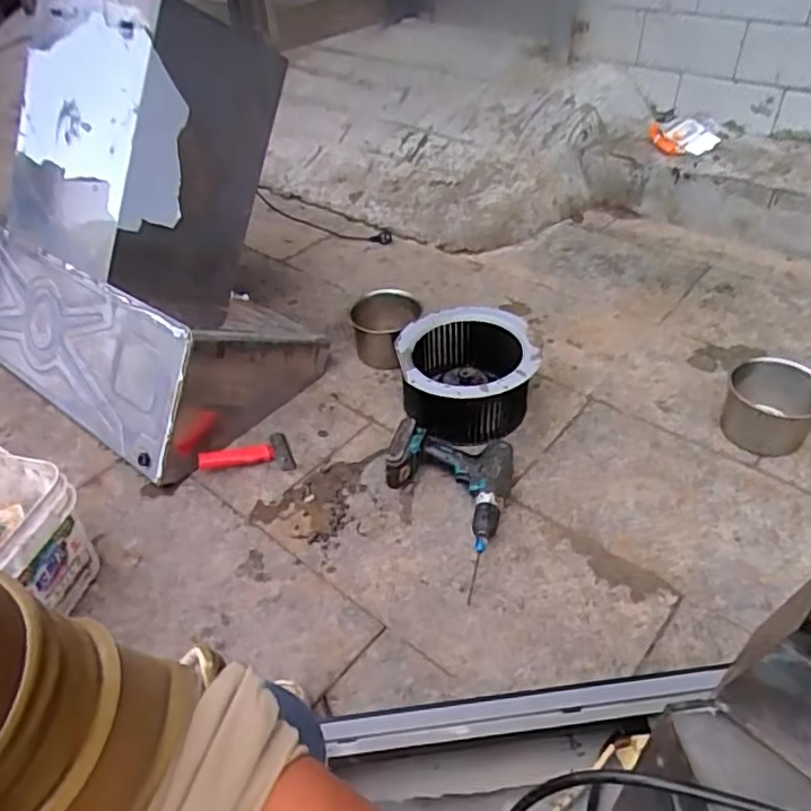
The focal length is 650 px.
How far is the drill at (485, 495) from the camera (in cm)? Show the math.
Edge pixels: (406, 418), (470, 603)
Real span ≈ 31.1 cm
Span in the image = sqrt((470 - 406)^2 + (603 - 418)^2) = 196 px
Depth = focal length * real span / span in the image = 650 * 31.1 / 196 = 103.1 cm
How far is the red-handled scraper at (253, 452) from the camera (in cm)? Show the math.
Edge pixels: (197, 457), (293, 456)
Real span ≈ 16.8 cm
Span in the image = sqrt((293 - 197)^2 + (457 - 456)^2) = 96 px
Depth = focal length * real span / span in the image = 650 * 16.8 / 96 = 113.8 cm
